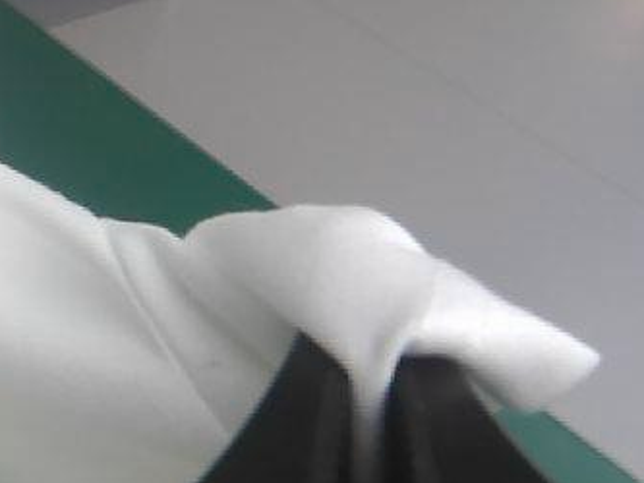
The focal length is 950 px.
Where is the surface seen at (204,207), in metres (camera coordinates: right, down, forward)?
(-0.111, -0.032, 0.902)

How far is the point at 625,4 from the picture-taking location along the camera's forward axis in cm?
319.6

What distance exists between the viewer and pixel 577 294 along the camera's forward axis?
2008 mm

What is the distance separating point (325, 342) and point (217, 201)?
810 mm

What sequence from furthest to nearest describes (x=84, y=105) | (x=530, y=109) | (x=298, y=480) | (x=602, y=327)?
(x=530, y=109), (x=602, y=327), (x=84, y=105), (x=298, y=480)

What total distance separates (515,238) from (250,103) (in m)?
0.694

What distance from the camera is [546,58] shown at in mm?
2762

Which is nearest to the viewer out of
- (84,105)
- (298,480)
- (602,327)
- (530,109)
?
(298,480)

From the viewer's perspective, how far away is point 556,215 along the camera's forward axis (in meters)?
2.202

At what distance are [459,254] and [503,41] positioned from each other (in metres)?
1.012

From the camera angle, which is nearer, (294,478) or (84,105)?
(294,478)

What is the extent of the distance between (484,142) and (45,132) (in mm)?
1590

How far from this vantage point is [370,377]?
0.106 metres

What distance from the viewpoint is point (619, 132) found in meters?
2.559

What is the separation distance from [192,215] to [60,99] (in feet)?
0.659

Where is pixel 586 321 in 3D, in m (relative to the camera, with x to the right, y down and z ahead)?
(0.536, 0.161, 1.949)

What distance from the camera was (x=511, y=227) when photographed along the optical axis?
2.125 m

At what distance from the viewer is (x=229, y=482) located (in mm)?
85

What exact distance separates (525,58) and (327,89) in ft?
2.293

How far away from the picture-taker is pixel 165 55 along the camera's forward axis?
2.330 metres

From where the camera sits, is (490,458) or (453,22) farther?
(453,22)

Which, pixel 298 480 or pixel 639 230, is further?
pixel 639 230

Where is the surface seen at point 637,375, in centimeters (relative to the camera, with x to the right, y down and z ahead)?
(60.8, 25.7, 187.0)
